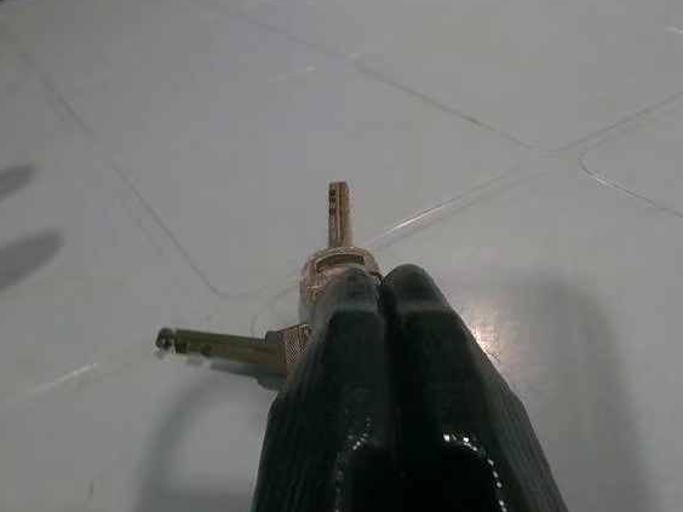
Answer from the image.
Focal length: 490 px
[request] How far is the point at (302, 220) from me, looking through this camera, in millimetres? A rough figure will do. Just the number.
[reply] 139
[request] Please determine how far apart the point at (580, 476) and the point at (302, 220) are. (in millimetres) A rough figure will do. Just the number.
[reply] 89
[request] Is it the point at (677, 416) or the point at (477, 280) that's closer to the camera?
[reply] point at (677, 416)
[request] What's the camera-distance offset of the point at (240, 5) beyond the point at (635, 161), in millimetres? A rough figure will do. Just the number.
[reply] 131
